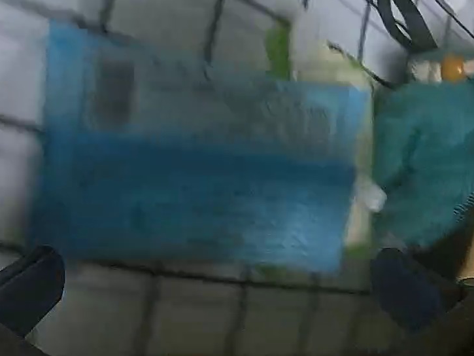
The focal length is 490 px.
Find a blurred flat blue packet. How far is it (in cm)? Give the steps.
Pixel: (191, 169)
Edge pixels: (190, 261), (211, 65)
Apparent size = sqrt((211 - 190)^2 + (261 - 65)^2) = 197 px
Real size ≈ 7.2 cm
Distance = focal length * real size / apparent size = 490 * 7.2 / 197 = 17.9 cm
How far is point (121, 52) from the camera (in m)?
0.159
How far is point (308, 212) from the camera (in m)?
0.188
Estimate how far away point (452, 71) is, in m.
0.200
